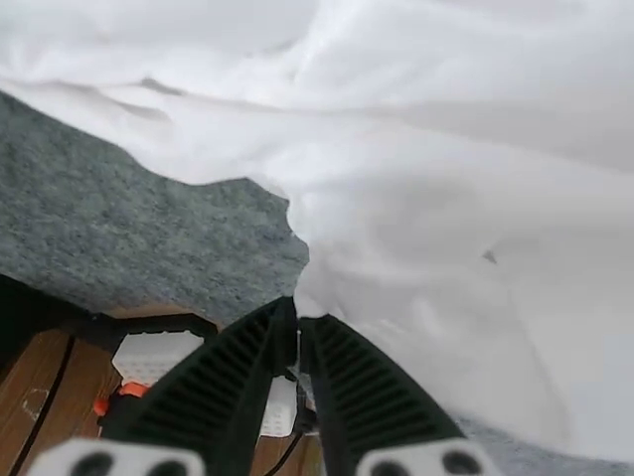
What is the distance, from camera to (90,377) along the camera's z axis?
286 millimetres

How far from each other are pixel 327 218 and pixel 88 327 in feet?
0.629

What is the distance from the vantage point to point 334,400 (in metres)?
0.092

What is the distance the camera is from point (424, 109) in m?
0.100

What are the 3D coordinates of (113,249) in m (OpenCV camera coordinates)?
(-0.083, 0.005, 0.187)

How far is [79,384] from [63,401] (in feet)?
0.043

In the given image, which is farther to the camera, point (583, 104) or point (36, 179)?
point (36, 179)

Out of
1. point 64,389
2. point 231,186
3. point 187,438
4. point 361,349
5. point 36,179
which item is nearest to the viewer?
point 187,438

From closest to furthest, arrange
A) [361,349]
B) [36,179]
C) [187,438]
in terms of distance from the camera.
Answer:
[187,438], [361,349], [36,179]

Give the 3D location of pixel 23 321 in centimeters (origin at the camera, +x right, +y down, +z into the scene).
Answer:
(-15.3, 4.4, 23.7)

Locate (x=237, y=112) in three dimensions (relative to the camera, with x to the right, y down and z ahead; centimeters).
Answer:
(-2.0, -3.1, 11.0)

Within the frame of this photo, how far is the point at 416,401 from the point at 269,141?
70mm

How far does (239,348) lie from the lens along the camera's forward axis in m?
0.106

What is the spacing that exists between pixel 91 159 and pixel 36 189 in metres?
0.037

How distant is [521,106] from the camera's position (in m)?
0.096

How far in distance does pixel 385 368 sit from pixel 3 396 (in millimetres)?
255

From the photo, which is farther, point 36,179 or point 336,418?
point 36,179

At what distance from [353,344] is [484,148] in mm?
56

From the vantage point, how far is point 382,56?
94mm

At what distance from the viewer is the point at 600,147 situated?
0.321 feet

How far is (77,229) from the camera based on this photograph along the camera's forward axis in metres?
0.181

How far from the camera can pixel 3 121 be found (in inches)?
5.59
